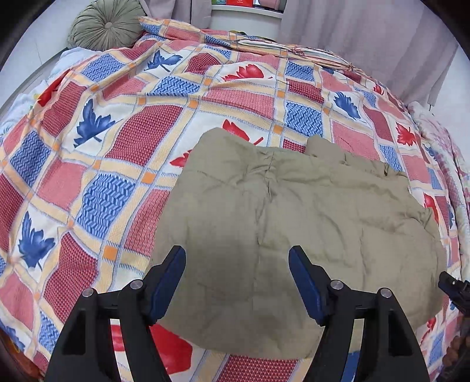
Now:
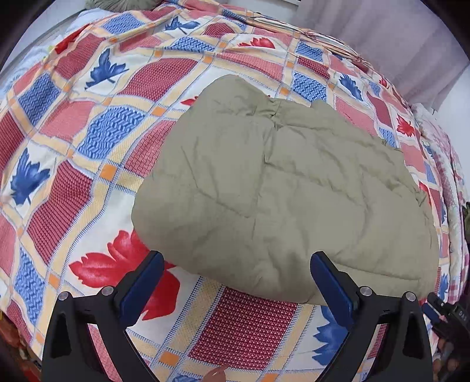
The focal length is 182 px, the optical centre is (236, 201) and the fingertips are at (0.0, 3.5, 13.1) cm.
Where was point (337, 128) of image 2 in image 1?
[335, 175]
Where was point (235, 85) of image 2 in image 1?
[223, 144]
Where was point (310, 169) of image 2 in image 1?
[306, 245]
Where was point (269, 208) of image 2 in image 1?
[265, 291]
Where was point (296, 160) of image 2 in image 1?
[291, 237]
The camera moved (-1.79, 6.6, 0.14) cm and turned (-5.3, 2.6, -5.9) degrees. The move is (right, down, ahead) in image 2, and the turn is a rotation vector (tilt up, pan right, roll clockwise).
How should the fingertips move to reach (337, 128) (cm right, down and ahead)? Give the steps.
Same point in image 1: (335, 175)
Lens distortion: too large to triangulate
Depth: about 24.5 cm
Right of the camera: about 16.3 cm
Down from the camera: about -11.7 cm
From the fingertips = (right, down, depth) - fingertips = (16.3, -11.7, 24.5) - (0.0, 3.5, 13.1) = (16.3, -15.2, 11.4) cm
Between the fingers? no
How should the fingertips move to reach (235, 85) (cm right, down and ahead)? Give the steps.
Same point in image 1: (223, 144)
Lens distortion: too large to triangulate
Depth: about 21.3 cm
Right of the camera: about -0.2 cm
Down from the camera: about -15.9 cm
From the fingertips = (right, down, depth) - fingertips = (-0.2, -15.9, 21.3) - (0.0, 3.5, 13.1) = (-0.2, -19.4, 8.2) cm
Between the fingers? no
